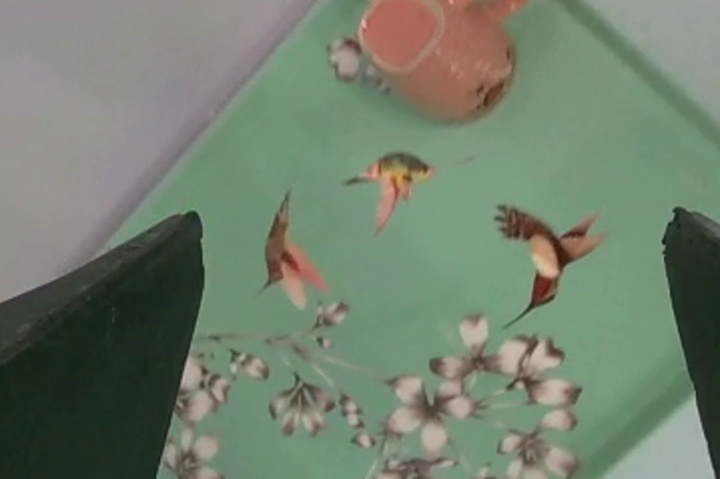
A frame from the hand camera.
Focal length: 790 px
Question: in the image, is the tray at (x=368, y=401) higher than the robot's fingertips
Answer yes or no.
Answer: No.

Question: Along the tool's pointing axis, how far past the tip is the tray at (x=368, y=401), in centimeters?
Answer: Close to 9.0cm.

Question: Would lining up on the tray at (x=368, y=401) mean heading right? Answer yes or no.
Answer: no

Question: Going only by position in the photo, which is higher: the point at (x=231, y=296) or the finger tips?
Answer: In the photo, the finger tips appear higher than the point at (x=231, y=296).

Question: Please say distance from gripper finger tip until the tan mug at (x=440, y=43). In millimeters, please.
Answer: Around 235mm, I'd say.

